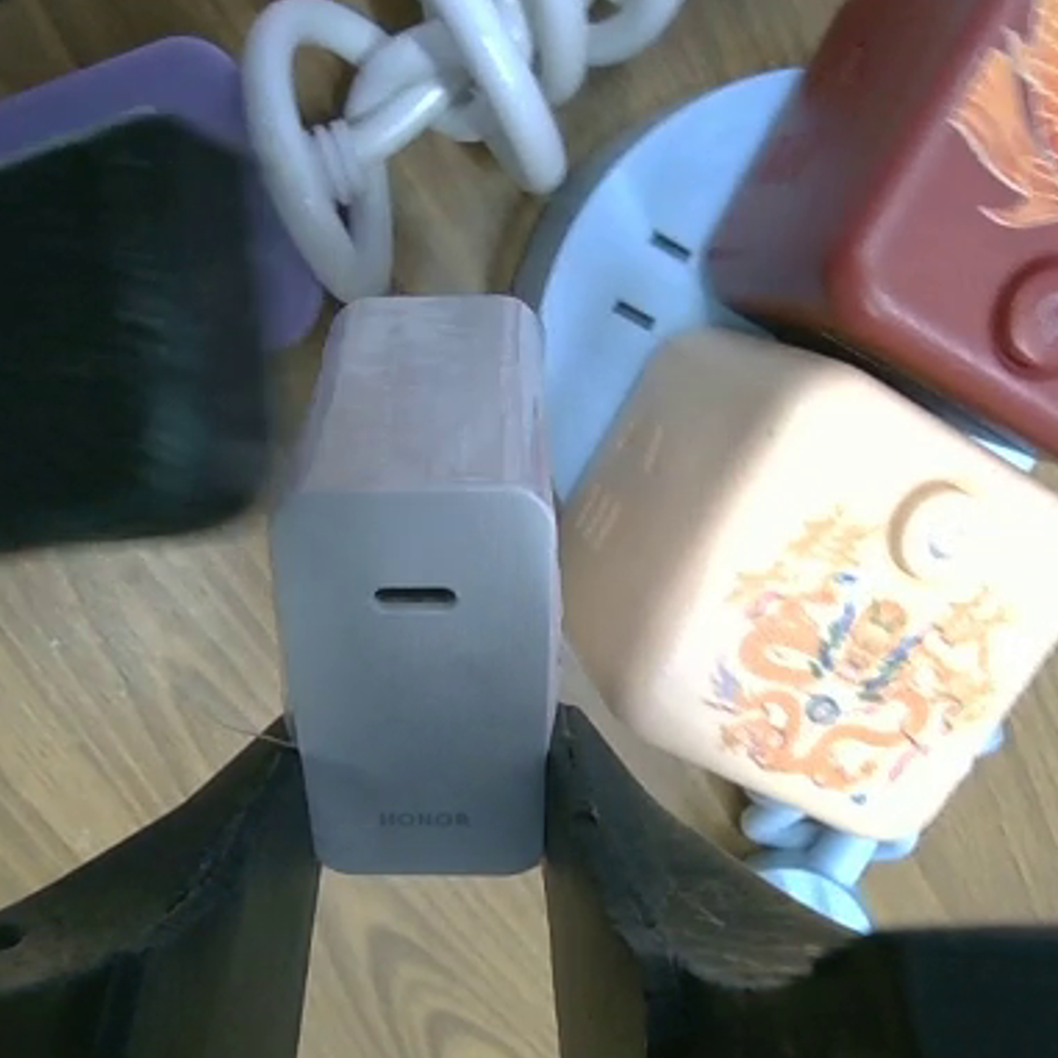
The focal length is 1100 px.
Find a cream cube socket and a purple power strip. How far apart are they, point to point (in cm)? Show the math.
Cream cube socket: at (820, 592), depth ≈ 14.0 cm
Purple power strip: at (179, 79), depth ≈ 16.6 cm
Offset in the image plane ≈ 11.9 cm
Depth offset = 16.6 - 14.0 = 2.6 cm
Distance = √(offset in the image plane² + depth offset²) = √(11.9² + 2.6²) = 12.2 cm
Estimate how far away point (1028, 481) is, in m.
0.142
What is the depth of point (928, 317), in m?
0.133
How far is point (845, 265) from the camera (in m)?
0.132
